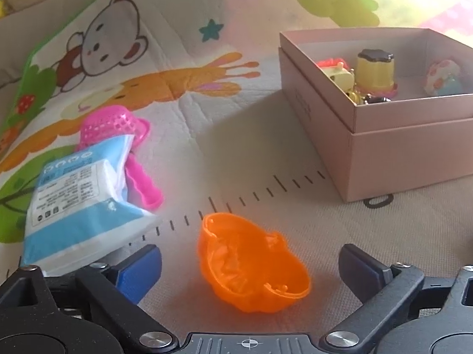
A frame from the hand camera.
<question>Which would be the incorrect pick if the instruction was 'take the one on the left in this view', the orange toy shell or the blue-white tissue pack?</question>
<answer>The orange toy shell.</answer>
<question>Split the photo with one vertical cut so the orange toy shell and the blue-white tissue pack land in different parts: is the orange toy shell in the left or right part?</question>
<answer>Right.</answer>
<question>In top-left-origin pixel coordinates, would checking whether the y of the blue-white tissue pack is below the y of the orange toy shell numerically return true?</question>
<answer>Yes.</answer>
<question>Does reaching the mushroom toy with the camera take a longer move than reaching the orange toy shell?</question>
<answer>Yes.</answer>
